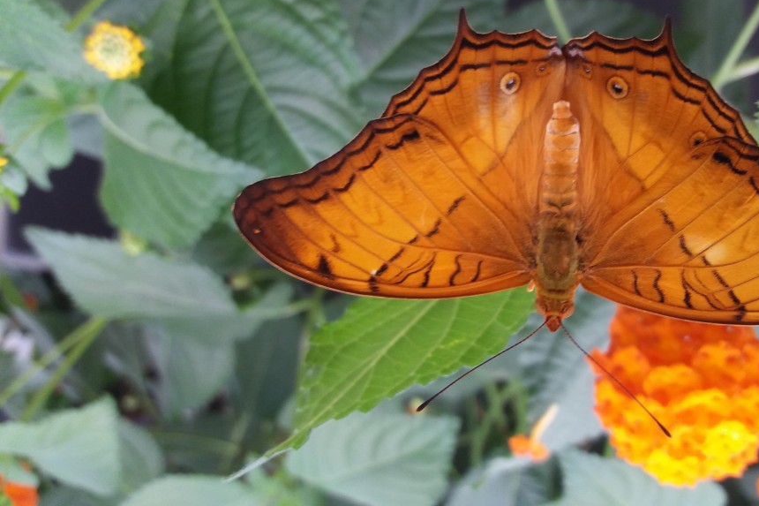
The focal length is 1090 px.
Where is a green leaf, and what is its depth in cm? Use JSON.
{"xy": [398, 351], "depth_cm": 14.1}
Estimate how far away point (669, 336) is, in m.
0.149
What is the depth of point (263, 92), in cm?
17.2
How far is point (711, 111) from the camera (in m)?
0.140
